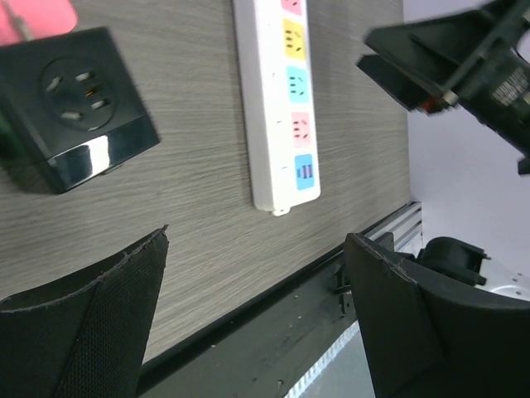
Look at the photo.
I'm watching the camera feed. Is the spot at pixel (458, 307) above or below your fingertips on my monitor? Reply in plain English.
In the picture, the spot at pixel (458, 307) is below the fingertips.
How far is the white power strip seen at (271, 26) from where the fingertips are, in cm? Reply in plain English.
The Euclidean distance from the gripper fingertips to the white power strip seen at (271, 26) is 21.3 centimetres.
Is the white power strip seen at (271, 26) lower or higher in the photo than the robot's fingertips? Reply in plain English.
In the photo, the white power strip seen at (271, 26) appears higher than the robot's fingertips.
